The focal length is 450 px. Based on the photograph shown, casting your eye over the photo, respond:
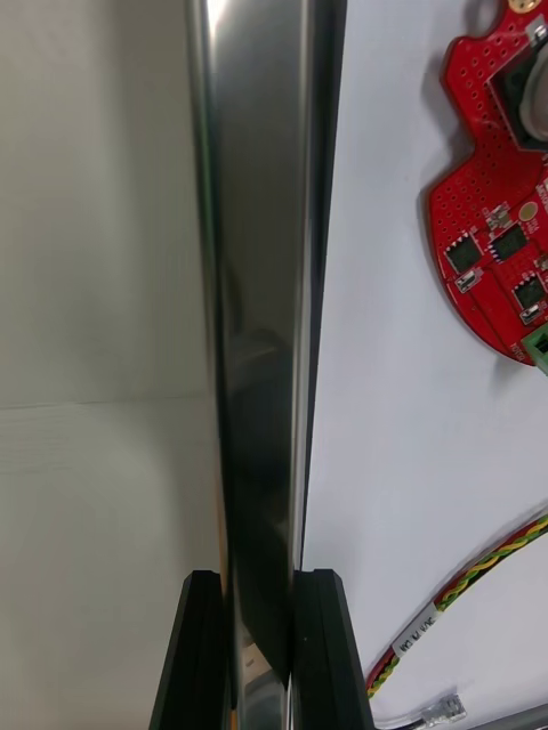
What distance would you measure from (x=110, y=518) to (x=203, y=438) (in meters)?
0.035

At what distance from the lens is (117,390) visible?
0.337 ft

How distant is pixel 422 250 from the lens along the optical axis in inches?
3.96

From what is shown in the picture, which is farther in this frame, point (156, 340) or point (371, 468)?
point (371, 468)

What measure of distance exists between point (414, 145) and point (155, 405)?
0.079m

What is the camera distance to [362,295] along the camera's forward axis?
10.3 cm

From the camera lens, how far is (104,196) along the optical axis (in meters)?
0.083

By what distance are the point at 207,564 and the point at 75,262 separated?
9.5cm

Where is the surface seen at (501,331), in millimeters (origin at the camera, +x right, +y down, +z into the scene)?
(60, -8, 113)

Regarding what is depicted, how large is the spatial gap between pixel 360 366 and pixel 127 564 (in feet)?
0.286

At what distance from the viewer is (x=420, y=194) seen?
9.4cm

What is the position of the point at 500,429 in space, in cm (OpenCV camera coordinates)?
(6.9, 1.9, 13.2)

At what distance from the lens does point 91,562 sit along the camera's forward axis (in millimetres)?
127

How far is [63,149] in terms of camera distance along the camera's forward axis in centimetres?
7.8

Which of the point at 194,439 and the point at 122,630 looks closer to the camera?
the point at 194,439

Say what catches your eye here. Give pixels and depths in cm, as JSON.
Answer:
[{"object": "red circuit board", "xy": [490, 251], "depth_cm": 10.2}]

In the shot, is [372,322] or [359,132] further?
[372,322]

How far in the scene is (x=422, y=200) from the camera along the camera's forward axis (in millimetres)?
95
